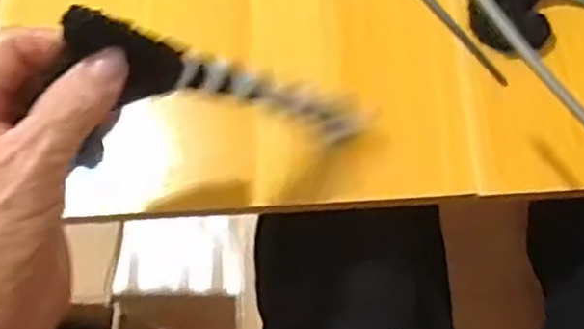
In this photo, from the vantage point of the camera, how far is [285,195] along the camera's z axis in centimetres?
39.2

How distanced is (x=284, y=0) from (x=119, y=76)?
0.181 meters

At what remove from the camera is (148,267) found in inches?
48.09

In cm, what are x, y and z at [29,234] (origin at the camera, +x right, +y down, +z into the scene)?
(-9.6, 2.5, 26.5)

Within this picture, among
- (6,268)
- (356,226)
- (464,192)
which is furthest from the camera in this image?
(356,226)

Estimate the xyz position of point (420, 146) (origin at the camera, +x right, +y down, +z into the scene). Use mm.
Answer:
(77, -11, 395)

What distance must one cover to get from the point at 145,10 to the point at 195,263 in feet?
2.792

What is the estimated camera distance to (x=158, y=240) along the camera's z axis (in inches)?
48.36

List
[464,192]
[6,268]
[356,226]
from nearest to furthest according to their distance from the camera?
[6,268] → [464,192] → [356,226]

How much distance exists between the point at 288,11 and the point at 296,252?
0.156 metres

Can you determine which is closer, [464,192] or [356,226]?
[464,192]

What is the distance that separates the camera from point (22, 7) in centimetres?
43.5

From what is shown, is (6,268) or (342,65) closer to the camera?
(6,268)

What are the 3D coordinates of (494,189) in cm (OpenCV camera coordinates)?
(11.8, 1.5, 38.3)

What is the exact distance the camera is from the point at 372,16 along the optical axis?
1.410 feet

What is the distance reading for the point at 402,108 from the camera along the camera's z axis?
0.402 m

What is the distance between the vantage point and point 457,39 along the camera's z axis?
1.369 feet

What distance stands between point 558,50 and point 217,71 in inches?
8.98

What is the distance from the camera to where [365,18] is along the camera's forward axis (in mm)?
430

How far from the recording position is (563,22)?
0.420 m

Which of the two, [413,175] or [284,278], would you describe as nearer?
[413,175]

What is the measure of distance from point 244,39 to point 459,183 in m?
0.164

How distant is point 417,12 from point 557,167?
0.436 feet
